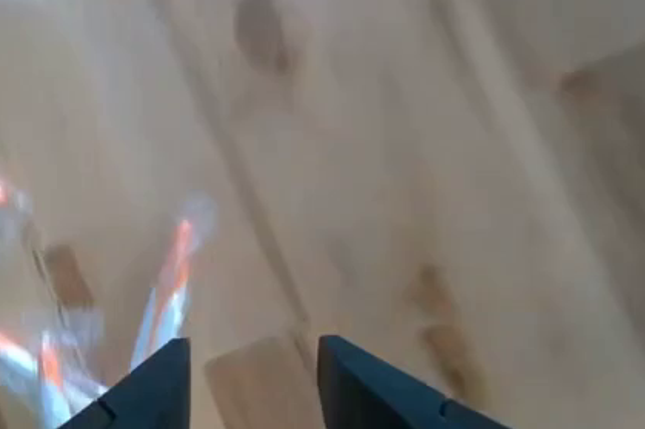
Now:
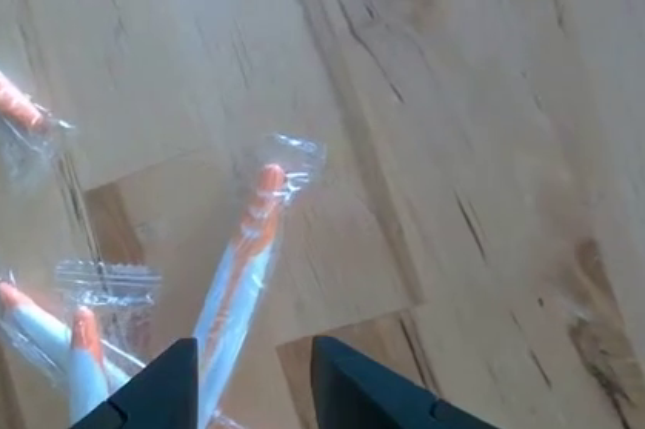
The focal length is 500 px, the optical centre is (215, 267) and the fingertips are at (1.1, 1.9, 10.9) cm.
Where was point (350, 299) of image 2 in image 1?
[250, 321]
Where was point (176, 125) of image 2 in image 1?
[109, 197]
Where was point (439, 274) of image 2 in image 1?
[318, 297]
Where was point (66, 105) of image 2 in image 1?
[25, 185]
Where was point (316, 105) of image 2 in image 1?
[213, 174]
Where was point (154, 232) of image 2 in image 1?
[99, 282]
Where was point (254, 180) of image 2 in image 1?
[170, 235]
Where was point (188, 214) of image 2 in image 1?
[123, 265]
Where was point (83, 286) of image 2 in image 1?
[48, 328]
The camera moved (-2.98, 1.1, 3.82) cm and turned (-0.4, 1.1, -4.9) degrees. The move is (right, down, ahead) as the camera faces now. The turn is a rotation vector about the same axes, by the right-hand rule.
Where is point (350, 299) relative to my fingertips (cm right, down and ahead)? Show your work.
Same point in image 1: (250, 321)
Lens distortion: small
Corrected for the turn = (250, 321) rotated by (0.4, -1.1, 4.9) degrees = (236, 320)
Parallax in x = 236 - 350 = -114 px
Pixels from centre = 236 - 215 = 21 px
Depth = (focal length * move right - pixels from centre * move ahead) / parallax = (500 * (-2.98) - 21 * 3.82) / (-114) = (-1490 - 80.22) / (-114) = -1570.22 / (-114) = 13.8 cm
Right of the camera = (x - centre x) * depth / focal length = (350 - 215) * 13.8 / 500 = 3.7 cm
Down from the camera = (y - centre y) * depth / focal length = (299 - 267) * 13.8 / 500 = 0.9 cm
From the fingertips = (right, down, depth) - fingertips = (3.7, 0.9, 13.8) - (1.1, 1.9, 10.9) = (2.6, -1.0, 2.9) cm
Between the fingers? no
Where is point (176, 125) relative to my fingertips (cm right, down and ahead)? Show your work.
Same point in image 1: (109, 197)
Lens distortion: small
Corrected for the turn = (109, 197) rotated by (0.4, -1.1, 4.9) degrees = (105, 184)
Parallax in x = 105 - 176 = -71 px
Pixels from centre = 105 - 215 = -110 px
Depth = (focal length * move right - pixels from centre * move ahead) / parallax = (500 * (-2.98) - (-110) * 3.82) / (-71) = (-1490 - (-420.2)) / (-71) = -1069.8 / (-71) = 15.1 cm
Right of the camera = (x - centre x) * depth / focal length = (176 - 215) * 15.1 / 500 = -1.2 cm
Down from the camera = (y - centre y) * depth / focal length = (125 - 267) * 15.1 / 500 = -4.3 cm
From the fingertips = (right, down, depth) - fingertips = (-1.2, -4.3, 15.1) - (1.1, 1.9, 10.9) = (-2.3, -6.2, 4.2) cm
Between the fingers? no
